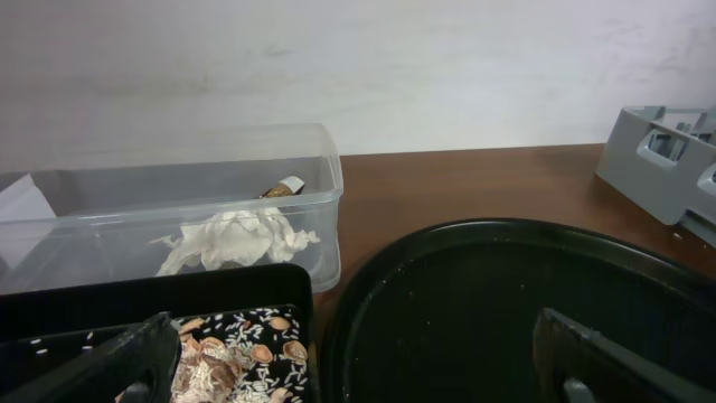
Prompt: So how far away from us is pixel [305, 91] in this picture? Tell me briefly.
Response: The distance between the lens and pixel [305, 91] is 22.7in.

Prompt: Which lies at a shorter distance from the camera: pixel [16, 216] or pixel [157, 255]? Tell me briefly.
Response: Weighing pixel [16, 216] against pixel [157, 255] for camera distance, the nearer is pixel [157, 255].

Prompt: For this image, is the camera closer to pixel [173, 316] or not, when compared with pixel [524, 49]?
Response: yes

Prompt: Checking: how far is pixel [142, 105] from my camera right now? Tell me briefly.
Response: The distance from the camera to pixel [142, 105] is 22.2in.

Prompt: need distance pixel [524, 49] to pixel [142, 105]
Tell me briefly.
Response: Straight-line distance, pixel [524, 49] to pixel [142, 105]: 24.1in.

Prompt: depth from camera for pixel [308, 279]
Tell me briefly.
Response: The range from the camera to pixel [308, 279] is 12.0in.

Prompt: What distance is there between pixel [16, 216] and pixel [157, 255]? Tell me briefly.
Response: The vector from pixel [16, 216] to pixel [157, 255] has a length of 6.8in.

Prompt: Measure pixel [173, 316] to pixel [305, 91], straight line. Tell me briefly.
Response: The distance of pixel [173, 316] from pixel [305, 91] is about 15.3in.

